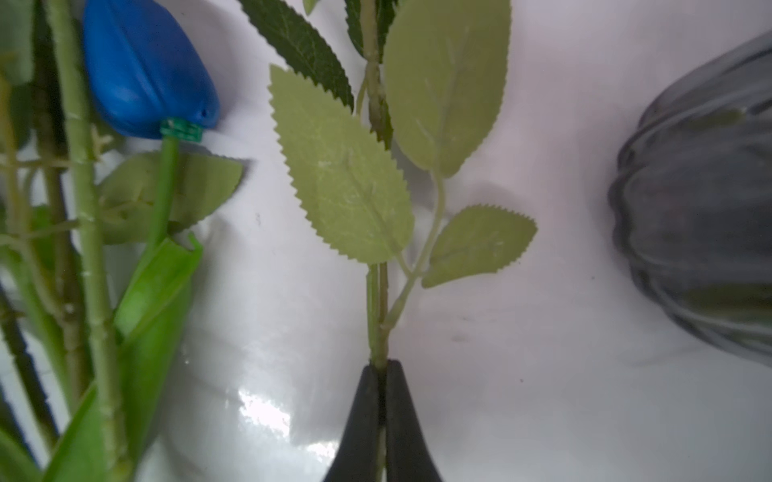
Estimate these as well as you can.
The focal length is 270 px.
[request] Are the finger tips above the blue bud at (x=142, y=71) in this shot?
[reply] no
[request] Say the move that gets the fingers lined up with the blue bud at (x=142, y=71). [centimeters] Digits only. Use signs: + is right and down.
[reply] [-6.7, -9.2]
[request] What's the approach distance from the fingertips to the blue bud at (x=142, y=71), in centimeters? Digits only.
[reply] 2.4
